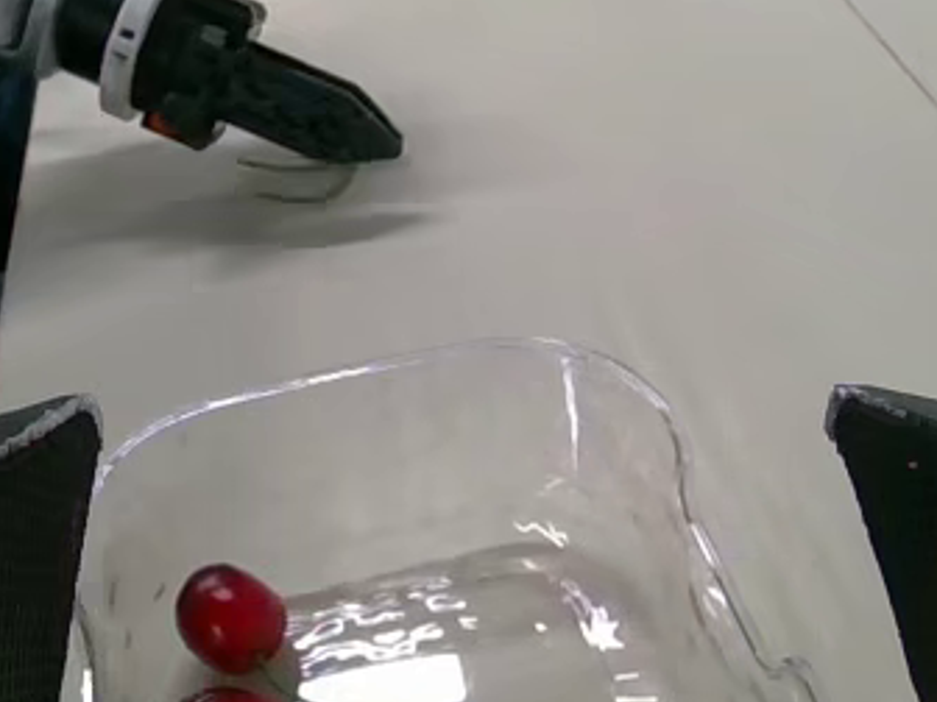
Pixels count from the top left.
Operator: Is the width of the bright red cherry shorter than 0.02 m?
A. Yes
B. No
Robot: B
Operator: which direction does the bright red cherry have to move sideways to be centered in the pic?
A. left
B. right
Robot: B
